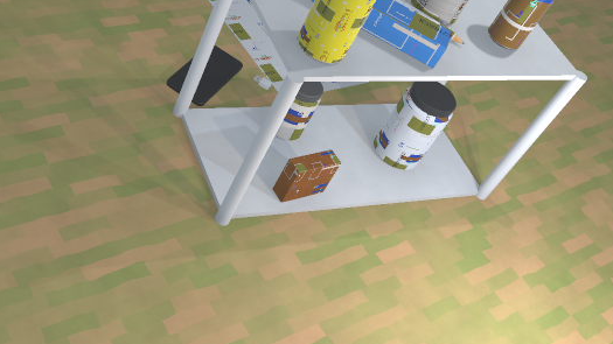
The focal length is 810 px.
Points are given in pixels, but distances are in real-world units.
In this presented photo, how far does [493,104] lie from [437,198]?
350mm

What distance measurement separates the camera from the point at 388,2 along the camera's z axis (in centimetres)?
110.1

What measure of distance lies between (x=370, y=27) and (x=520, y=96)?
2.309 feet

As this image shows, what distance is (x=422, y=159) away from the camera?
1.429m

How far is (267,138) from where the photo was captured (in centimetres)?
103.9

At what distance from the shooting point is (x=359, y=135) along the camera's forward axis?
4.610ft

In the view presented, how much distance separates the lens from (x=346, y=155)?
135.8 cm

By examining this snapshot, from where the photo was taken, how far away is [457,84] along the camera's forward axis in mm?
1644

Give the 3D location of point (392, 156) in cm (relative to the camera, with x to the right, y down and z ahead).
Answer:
(14.3, -2.6, 136.4)

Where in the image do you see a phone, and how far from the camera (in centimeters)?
(211, 77), 135.8 centimeters

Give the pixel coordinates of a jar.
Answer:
(415, 124)

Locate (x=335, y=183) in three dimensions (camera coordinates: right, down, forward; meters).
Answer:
(0.046, 0.018, 1.303)

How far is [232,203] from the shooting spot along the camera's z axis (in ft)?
3.711

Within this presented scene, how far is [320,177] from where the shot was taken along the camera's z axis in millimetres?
1232
